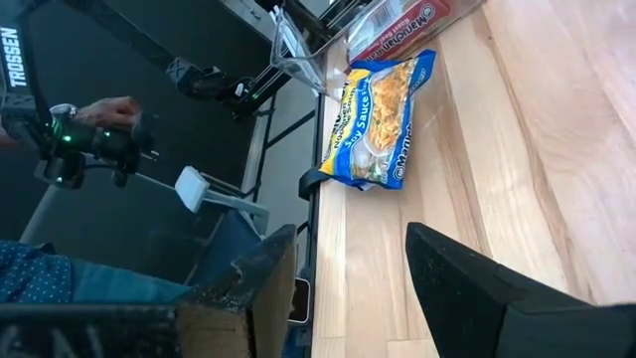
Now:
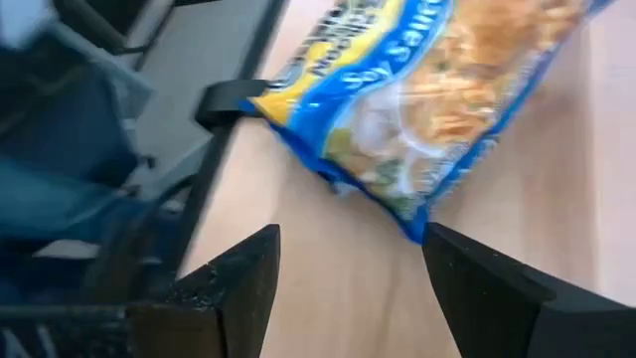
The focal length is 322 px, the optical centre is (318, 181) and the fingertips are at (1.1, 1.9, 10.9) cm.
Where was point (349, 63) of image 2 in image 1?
[345, 137]
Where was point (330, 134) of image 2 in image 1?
[351, 167]
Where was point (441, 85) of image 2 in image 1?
[379, 129]
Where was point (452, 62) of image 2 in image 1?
[380, 119]
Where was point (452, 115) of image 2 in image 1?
[387, 138]
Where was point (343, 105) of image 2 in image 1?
[350, 154]
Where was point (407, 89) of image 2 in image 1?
[368, 136]
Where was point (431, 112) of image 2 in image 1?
[379, 141]
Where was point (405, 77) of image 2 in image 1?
[366, 132]
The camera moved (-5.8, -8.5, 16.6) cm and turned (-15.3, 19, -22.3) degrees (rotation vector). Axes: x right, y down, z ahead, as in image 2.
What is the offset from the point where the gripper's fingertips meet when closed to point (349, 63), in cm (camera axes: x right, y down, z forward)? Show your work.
Same point in image 1: (345, 137)
Lens distortion: small
Corrected for the turn = (345, 137) rotated by (15.3, -19, 22.3) degrees = (271, 37)
Shift in x = 271 - 349 = -78 px
Pixels from centre = 271 - 318 = -47 px
Depth = (focal length * move right - pixels from centre * move ahead) / shift = (322 * (-5.8) - (-47) * 16.6) / (-78) = (-1867.6 - (-780.2)) / (-78) = -1087.4 / (-78) = 13.9 cm
Right of the camera = (x - centre x) * depth / focal length = (349 - 318) * 13.9 / 322 = 1.3 cm
Down from the camera = (y - centre y) * depth / focal length = (63 - 181) * 13.9 / 322 = -5.1 cm
From the fingertips = (right, down, depth) - fingertips = (1.3, -5.1, 13.9) - (1.1, 1.9, 10.9) = (0.2, -7.0, 3.0) cm
If I closed now, would that point be between the fingertips? no
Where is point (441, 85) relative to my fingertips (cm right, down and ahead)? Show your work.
Same point in image 1: (379, 129)
Lens distortion: small
Corrected for the turn = (379, 129) rotated by (15.3, -19, 22.3) degrees = (307, 46)
Shift in x = 307 - 441 = -134 px
Pixels from centre = 307 - 318 = -11 px
Depth = (focal length * move right - pixels from centre * move ahead) / shift = (322 * (-5.8) - (-11) * 16.6) / (-134) = (-1867.6 - (-182.6)) / (-134) = -1685 / (-134) = 12.6 cm
Right of the camera = (x - centre x) * depth / focal length = (441 - 318) * 12.6 / 322 = 4.8 cm
Down from the camera = (y - centre y) * depth / focal length = (85 - 181) * 12.6 / 322 = -3.8 cm
From the fingertips = (right, down, depth) - fingertips = (4.8, -3.8, 12.6) - (1.1, 1.9, 10.9) = (3.7, -5.7, 1.7) cm
If I closed now, would that point be between the fingertips? no
